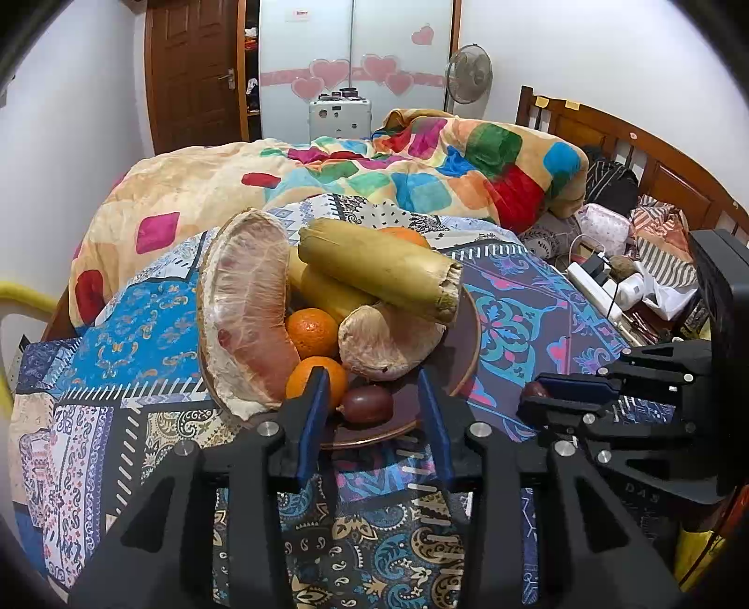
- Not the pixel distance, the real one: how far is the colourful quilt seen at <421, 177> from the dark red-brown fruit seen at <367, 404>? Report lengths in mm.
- 548 mm
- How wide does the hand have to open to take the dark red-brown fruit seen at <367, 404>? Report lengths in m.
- 0.028 m
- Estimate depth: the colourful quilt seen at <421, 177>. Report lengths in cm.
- 56.9 cm
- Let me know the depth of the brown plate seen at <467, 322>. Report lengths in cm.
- 18.8 cm
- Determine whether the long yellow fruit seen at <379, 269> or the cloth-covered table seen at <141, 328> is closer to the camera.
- The long yellow fruit
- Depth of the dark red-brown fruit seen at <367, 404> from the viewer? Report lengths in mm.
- 133 mm
